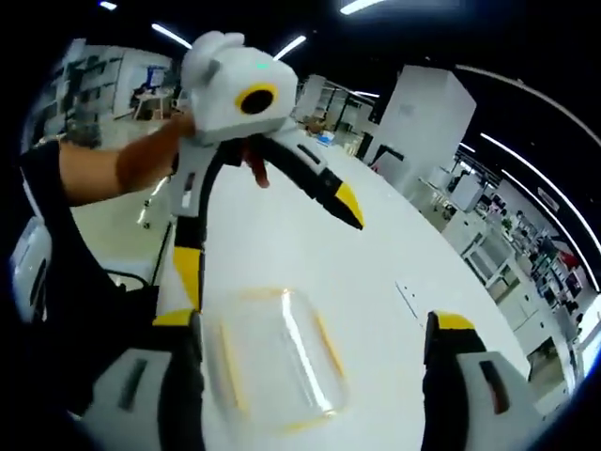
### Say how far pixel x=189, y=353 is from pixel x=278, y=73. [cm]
Around 16.0 cm.

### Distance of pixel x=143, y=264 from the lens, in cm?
95.7 cm.

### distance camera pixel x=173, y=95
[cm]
The camera is 347.6 cm from pixel x=173, y=95.

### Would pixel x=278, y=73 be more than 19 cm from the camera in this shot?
no

